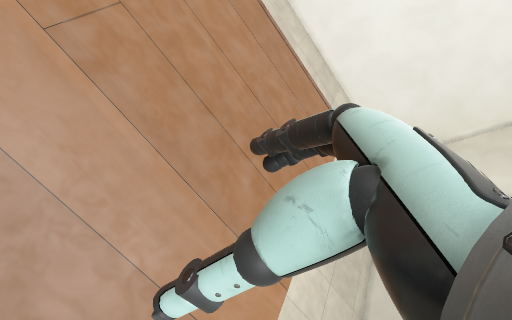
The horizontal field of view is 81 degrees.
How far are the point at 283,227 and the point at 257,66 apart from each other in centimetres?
66.5

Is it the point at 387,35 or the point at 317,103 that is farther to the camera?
the point at 387,35

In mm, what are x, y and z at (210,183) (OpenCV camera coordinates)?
(-76, 39, 506)

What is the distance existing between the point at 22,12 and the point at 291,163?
0.410 meters

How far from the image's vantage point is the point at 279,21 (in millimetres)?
2509

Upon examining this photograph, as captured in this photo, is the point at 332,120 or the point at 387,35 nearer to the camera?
the point at 332,120

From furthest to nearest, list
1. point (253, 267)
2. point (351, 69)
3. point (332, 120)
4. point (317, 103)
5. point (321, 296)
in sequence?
point (351, 69)
point (321, 296)
point (317, 103)
point (332, 120)
point (253, 267)

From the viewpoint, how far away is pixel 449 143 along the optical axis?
2926 millimetres

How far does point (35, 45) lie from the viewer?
1.230ft

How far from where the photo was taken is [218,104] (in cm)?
57.5

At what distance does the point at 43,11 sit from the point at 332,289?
2.024 meters

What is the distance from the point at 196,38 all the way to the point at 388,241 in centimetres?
59.7

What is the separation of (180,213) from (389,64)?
2.788 metres

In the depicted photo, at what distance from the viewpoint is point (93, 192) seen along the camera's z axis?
0.373 meters

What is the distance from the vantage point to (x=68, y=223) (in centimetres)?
34.5

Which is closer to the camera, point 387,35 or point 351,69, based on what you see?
point 387,35

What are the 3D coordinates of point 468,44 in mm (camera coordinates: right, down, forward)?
(1684, -915, 2397)

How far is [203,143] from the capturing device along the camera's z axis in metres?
0.520

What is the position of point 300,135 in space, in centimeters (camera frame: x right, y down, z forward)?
(2.0, -1.1, 13.9)

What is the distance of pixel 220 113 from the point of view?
1.875 feet

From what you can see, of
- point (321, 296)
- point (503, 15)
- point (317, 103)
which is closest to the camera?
point (317, 103)

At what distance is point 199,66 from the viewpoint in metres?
0.568

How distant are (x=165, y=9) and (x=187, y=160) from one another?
0.939 ft
